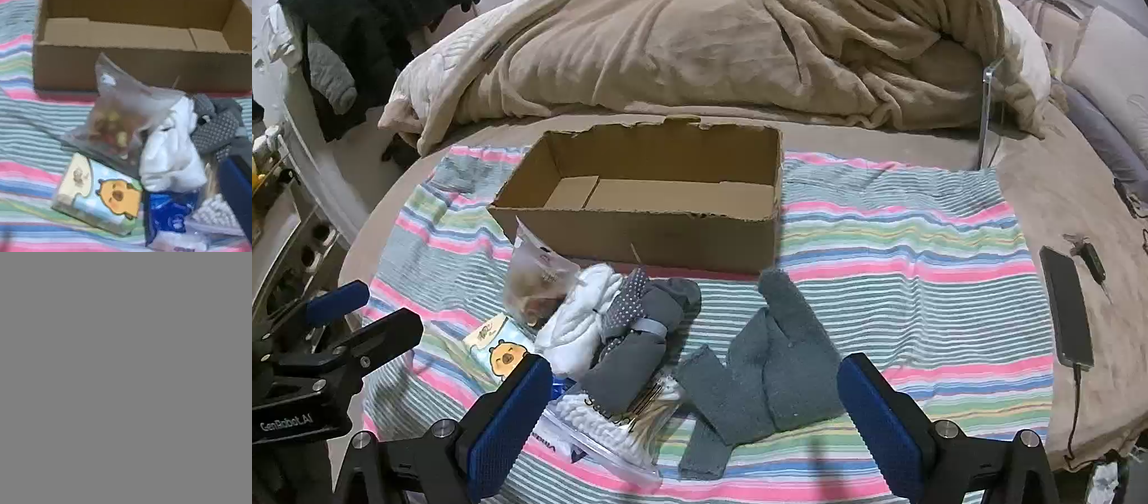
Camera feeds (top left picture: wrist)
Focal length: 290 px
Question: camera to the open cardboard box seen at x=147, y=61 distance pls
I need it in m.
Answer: 0.250 meters.

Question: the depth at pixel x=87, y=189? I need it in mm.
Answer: 206 millimeters.

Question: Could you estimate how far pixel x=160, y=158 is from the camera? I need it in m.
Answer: 0.226 meters.

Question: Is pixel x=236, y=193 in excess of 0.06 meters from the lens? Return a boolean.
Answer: True

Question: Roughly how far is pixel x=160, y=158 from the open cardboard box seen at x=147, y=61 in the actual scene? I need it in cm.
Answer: 8.7 centimeters.

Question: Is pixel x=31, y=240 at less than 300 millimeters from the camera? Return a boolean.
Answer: True

